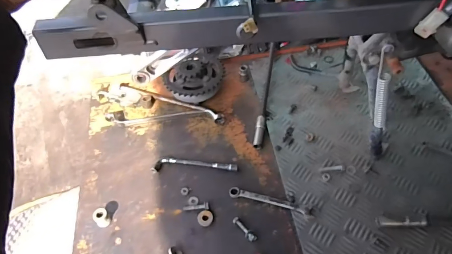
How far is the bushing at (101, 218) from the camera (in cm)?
60.7
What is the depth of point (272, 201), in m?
0.608
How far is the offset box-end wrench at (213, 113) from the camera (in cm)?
77.2
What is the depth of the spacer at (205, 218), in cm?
60.3
